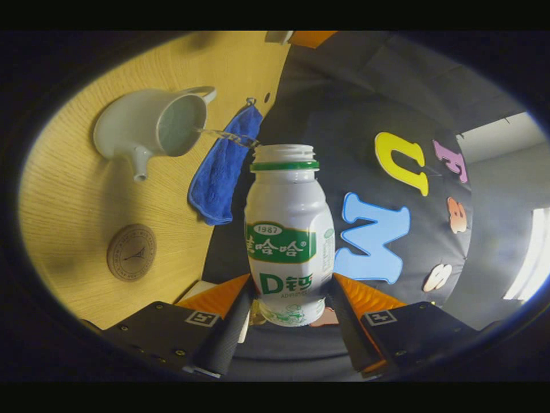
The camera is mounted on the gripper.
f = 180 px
From the lens, point 303,154 is about 10cm away.
A straight line from point 385,148 to point 252,213 would be 66cm long.
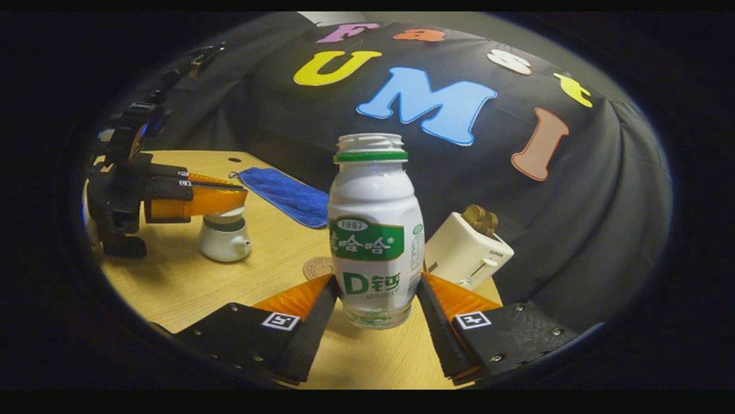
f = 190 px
From the lens, the small white teapot located at 223,241 is about 18cm away.
A straight line from the white bottle located at 373,225 to the small white teapot located at 223,241 would be 21cm long.
